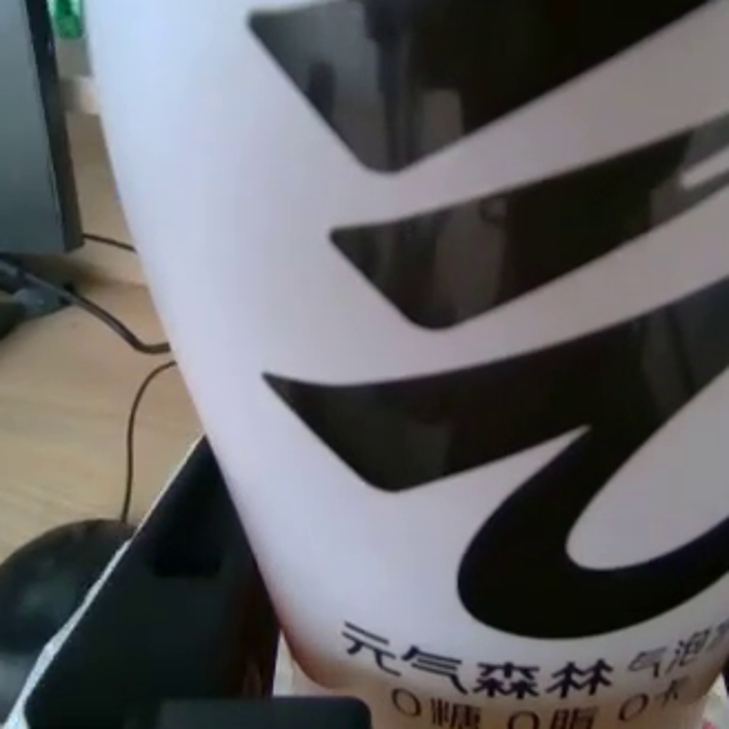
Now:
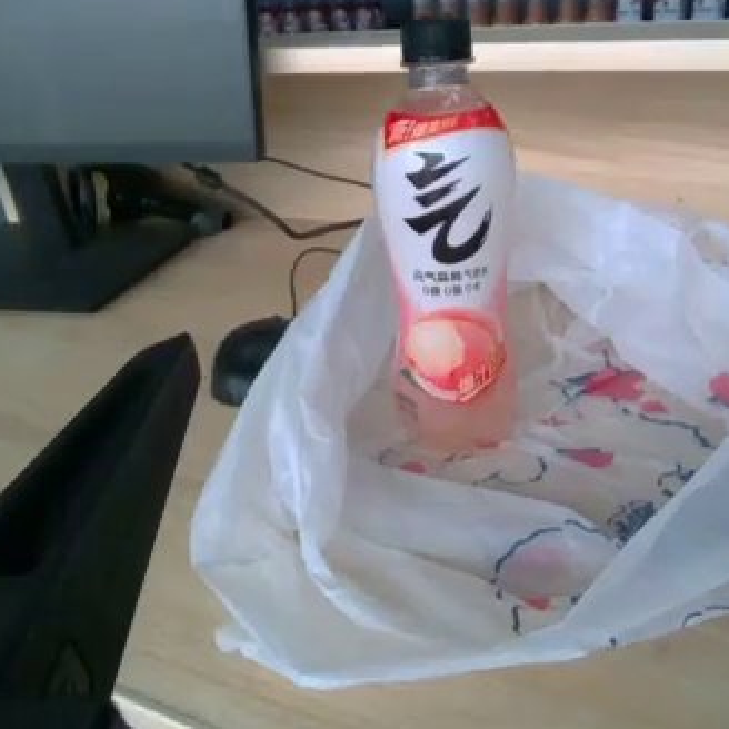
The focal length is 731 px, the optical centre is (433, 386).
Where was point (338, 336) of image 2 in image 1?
hidden
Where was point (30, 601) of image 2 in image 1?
on the gripper
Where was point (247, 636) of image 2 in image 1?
out of view
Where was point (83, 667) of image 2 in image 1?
on the gripper
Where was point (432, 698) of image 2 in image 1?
out of view
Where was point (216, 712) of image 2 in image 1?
out of view
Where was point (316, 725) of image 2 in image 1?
out of view
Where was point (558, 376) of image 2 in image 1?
hidden
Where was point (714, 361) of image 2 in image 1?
out of view
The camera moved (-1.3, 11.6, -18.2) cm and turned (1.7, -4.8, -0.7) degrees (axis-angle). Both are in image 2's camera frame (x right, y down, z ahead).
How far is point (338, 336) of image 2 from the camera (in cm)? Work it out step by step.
Same point in image 1: hidden, so can't triangulate
Depth ≈ 38.0 cm
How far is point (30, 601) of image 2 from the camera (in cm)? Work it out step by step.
Same point in image 1: it moves with the camera, so can't triangulate
Depth ≈ 7.0 cm
